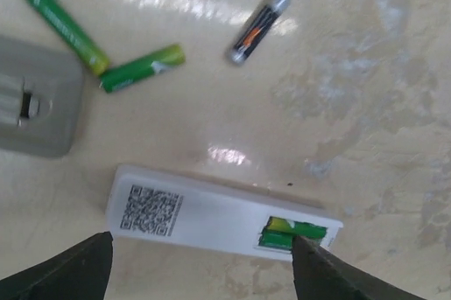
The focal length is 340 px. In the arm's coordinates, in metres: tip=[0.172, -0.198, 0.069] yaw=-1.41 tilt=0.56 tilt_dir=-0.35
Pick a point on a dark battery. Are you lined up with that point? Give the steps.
Dark battery: at (257, 30)
Spot straight below the gripper: (181, 206)
Offset right in the image: about 0.045 m
Offset up in the image: about 0.089 m
Image right, in the arm's axes = (cos(yaw), sin(yaw)) = (cos(-1.41), sin(-1.41)) = (0.160, -0.987)
Image up, in the arm's axes = (-sin(yaw), cos(yaw)) = (0.987, 0.160)
Move = offset right * image right + offset up * image up = 0.045 * (0.160, -0.987) + 0.089 * (0.987, 0.160) = (0.095, -0.030) m
Target = tip + move = (0.172, -0.198) + (0.095, -0.030) = (0.267, -0.228) m
Length of the move = sqrt(0.095^2 + (-0.030)^2) = 0.100 m
Lined up (within 0.02 m)? 0.100 >= 0.02, so no
